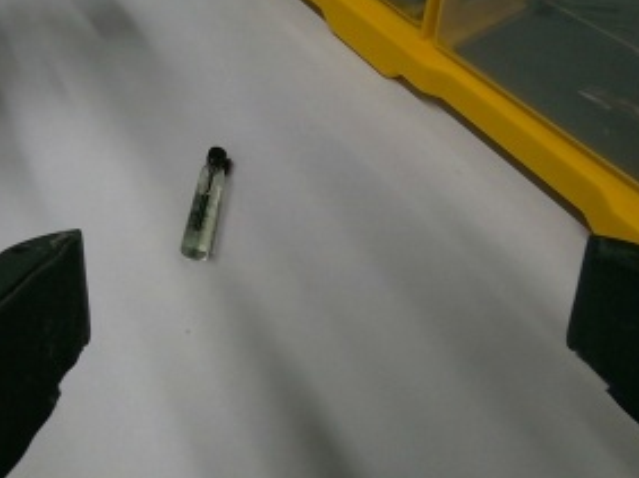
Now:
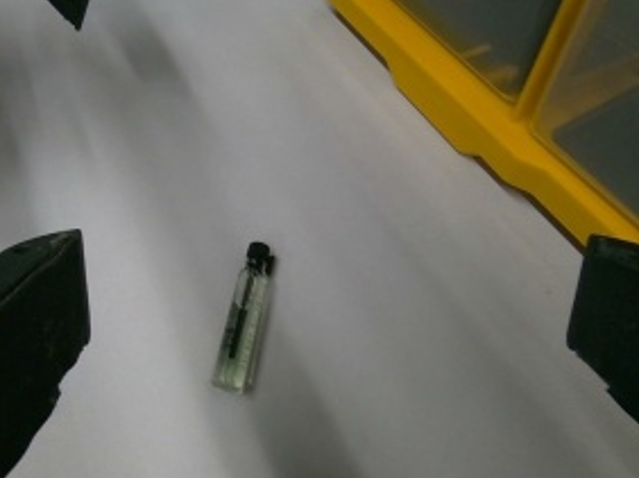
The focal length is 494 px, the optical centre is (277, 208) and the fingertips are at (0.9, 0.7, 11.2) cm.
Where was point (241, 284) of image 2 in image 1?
[203, 178]
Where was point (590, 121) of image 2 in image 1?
[486, 36]
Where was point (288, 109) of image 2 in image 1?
[241, 54]
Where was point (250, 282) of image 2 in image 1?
[211, 176]
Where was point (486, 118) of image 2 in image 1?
[399, 39]
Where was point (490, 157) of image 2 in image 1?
[408, 73]
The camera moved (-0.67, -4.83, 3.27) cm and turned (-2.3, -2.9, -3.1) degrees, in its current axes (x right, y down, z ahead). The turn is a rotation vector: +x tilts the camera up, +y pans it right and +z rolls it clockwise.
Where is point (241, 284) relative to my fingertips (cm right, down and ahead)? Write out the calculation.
Match in image 1: (203, 178)
Lens distortion: small
Corrected for the turn = (203, 178) rotated by (2.3, 2.9, 3.1) degrees = (230, 155)
Shift in y = 155 - 284 = -129 px
Pixels from centre = 155 - 208 = -53 px
Depth = (focal length · move down - pixels from centre · move ahead) / shift = (494 · (-4.83) - (-53) · 3.27) / (-129) = (-2386.02 - (-173.31)) / (-129) = -2212.71 / (-129) = 17.2 cm
Right of the camera = (x - centre x) · depth / focal length = (241 - 277) · 17.2 / 494 = -1.3 cm
Down from the camera = (y - centre y) · depth / focal length = (284 - 208) · 17.2 / 494 = 2.6 cm
Offset = (right, down, depth) - fingertips = (-1.3, 2.6, 17.2) - (0.9, 0.7, 11.2) = (-2.2, 1.9, 6.0) cm
Between the fingers? no
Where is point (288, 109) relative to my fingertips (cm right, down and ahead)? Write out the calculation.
Match in image 1: (241, 54)
Lens distortion: small
Corrected for the turn = (241, 54) rotated by (2.3, 2.9, 3.1) degrees = (275, 31)
Shift in y = 31 - 109 = -78 px
Pixels from centre = 31 - 208 = -177 px
Depth = (focal length · move down - pixels from centre · move ahead) / shift = (494 · (-4.83) - (-177) · 3.27) / (-78) = (-2386.02 - (-578.79)) / (-78) = -1807.23 / (-78) = 23.2 cm
Right of the camera = (x - centre x) · depth / focal length = (288 - 277) · 23.2 / 494 = 0.5 cm
Down from the camera = (y - centre y) · depth / focal length = (109 - 208) · 23.2 / 494 = -4.6 cm
Offset = (right, down, depth) - fingertips = (0.5, -4.6, 23.2) - (0.9, 0.7, 11.2) = (-0.4, -5.3, 12.0) cm
Between the fingers? no
